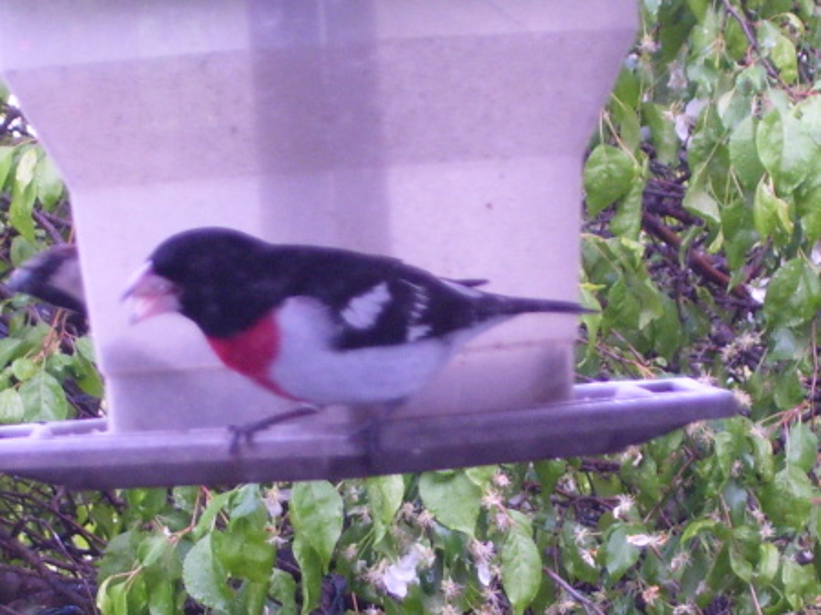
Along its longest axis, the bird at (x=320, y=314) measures 0.185 m.
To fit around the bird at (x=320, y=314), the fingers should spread 0.067 m.
